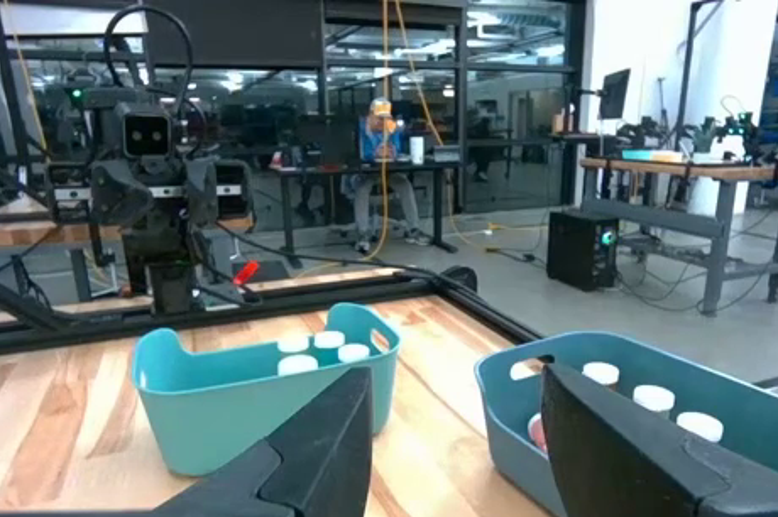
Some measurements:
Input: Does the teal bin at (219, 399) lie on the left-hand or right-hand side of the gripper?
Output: That's left.
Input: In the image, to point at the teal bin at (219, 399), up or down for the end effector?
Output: Go down.
